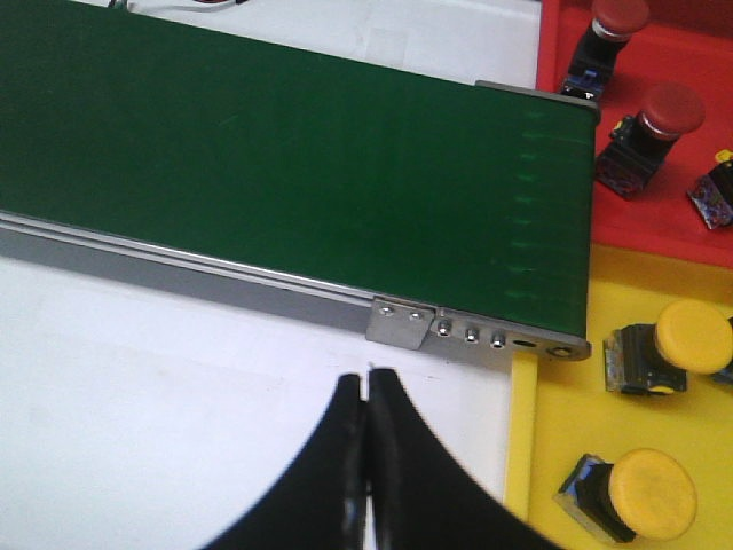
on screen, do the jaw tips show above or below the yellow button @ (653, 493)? Above
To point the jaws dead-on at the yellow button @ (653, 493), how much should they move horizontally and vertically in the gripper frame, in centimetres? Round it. 12 cm to the right, 11 cm down
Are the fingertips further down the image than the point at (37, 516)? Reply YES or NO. NO
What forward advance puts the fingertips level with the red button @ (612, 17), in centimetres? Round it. 31 cm
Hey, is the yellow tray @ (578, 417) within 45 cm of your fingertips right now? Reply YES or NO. YES
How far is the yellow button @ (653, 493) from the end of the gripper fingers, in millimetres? 195 mm
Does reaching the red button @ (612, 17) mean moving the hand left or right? Right
